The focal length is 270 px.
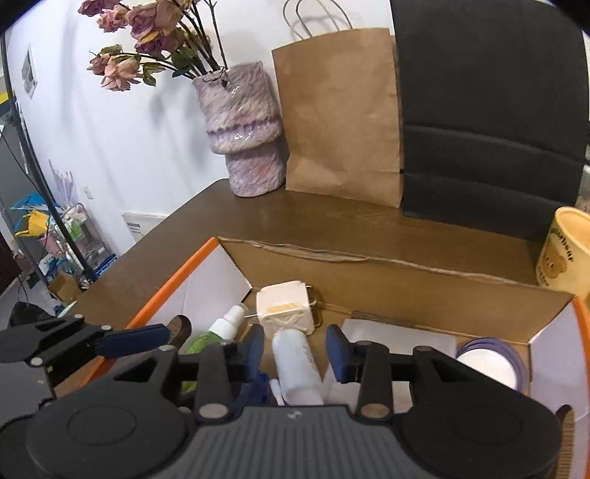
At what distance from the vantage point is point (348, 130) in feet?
1.188

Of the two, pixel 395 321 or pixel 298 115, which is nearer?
pixel 395 321

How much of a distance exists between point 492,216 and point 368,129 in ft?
0.688

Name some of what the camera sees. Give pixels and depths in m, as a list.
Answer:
- tube [299, 365]: 0.180 m

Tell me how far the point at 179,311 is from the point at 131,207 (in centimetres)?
103.4

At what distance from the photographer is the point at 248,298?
0.924 feet

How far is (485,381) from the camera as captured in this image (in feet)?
0.197

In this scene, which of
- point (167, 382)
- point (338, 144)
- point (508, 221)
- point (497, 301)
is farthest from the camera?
point (338, 144)

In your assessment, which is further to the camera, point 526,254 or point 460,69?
point 526,254

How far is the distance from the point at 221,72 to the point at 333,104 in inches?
7.10

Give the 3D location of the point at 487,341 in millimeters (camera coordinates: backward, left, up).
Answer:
(-177, -155, -61)

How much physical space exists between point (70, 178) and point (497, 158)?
195.1 centimetres

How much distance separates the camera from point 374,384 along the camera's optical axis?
6.9cm

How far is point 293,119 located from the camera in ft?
1.361

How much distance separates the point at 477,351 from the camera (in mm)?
179

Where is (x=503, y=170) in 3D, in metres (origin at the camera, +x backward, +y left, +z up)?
(-0.250, -0.253, 0.117)

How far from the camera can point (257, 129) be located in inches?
16.10

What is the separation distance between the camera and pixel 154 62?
333 millimetres
